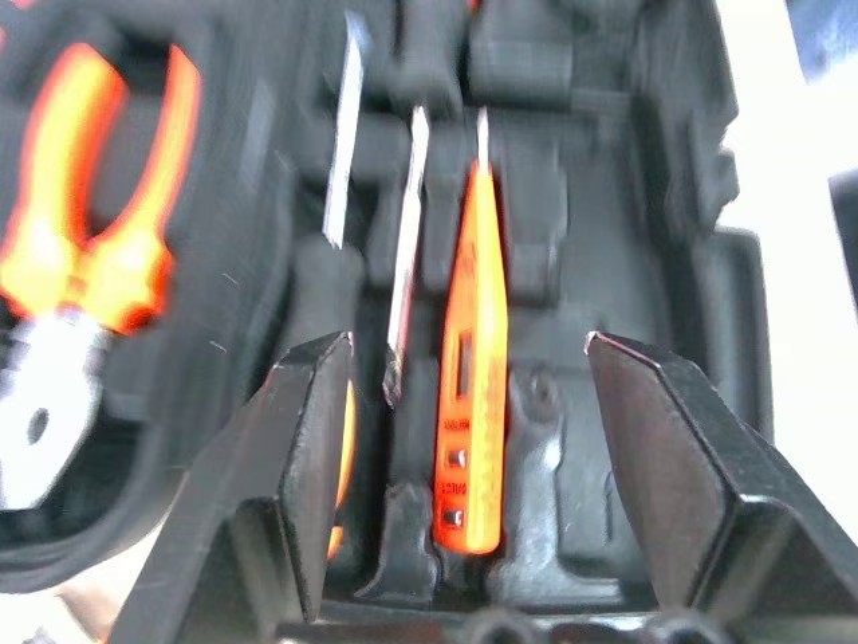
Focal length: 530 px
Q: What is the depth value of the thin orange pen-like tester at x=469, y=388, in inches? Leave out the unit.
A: 5.2
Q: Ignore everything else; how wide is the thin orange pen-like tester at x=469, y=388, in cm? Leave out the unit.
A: 1.8
